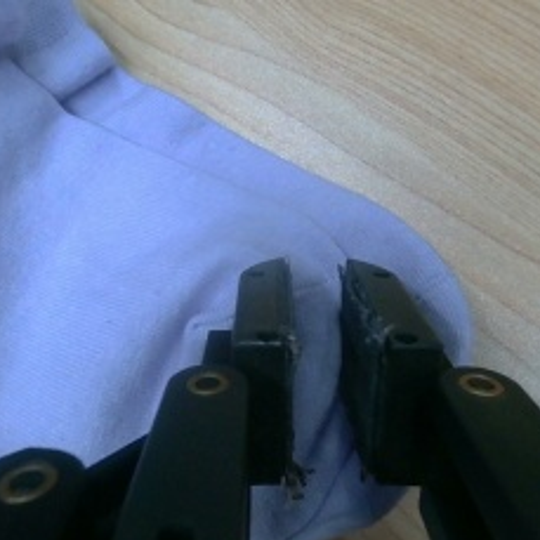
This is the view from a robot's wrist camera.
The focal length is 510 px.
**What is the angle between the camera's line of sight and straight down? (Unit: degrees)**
Approximately 18 degrees

